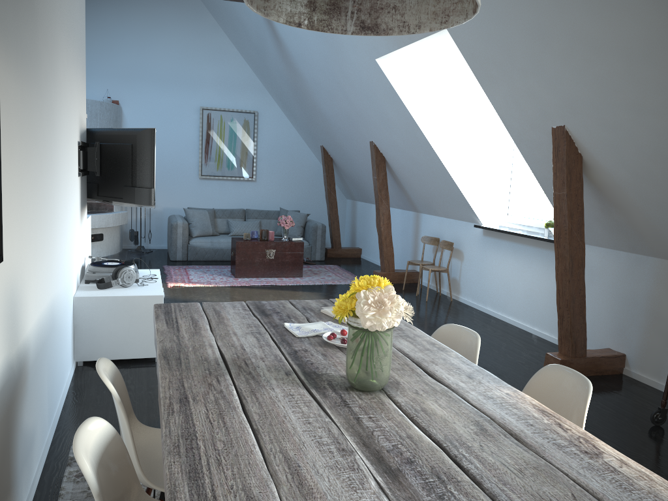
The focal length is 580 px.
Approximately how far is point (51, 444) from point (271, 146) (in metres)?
7.72

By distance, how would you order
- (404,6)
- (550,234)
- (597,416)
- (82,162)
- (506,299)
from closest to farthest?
(404,6)
(597,416)
(82,162)
(550,234)
(506,299)

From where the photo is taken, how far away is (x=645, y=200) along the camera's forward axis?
155 inches

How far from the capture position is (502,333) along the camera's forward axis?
5.55m

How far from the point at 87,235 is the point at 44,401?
8.85 feet

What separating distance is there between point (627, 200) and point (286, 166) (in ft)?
22.8

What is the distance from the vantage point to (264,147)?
33.2 feet

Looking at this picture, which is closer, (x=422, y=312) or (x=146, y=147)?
(x=146, y=147)

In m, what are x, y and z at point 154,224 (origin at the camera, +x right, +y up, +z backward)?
(-3.01, 0.44, -9.74)

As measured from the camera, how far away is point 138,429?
216 cm

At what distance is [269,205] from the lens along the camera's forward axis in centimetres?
1030

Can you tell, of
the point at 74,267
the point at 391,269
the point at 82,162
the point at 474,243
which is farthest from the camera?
the point at 391,269

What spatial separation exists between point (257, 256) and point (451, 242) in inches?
99.9

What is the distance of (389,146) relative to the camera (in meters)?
7.12

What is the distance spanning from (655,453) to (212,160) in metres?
8.12

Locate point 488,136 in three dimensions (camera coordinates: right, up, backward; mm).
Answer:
(1680, 1240, -6300)

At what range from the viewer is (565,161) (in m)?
4.11

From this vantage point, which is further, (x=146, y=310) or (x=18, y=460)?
(x=146, y=310)

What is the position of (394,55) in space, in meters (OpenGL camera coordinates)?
(0.58, 1.87, -5.55)

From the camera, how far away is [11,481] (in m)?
2.13

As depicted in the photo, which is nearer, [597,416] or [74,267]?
[597,416]

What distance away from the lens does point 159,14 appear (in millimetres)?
9288

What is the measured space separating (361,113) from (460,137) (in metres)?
1.46
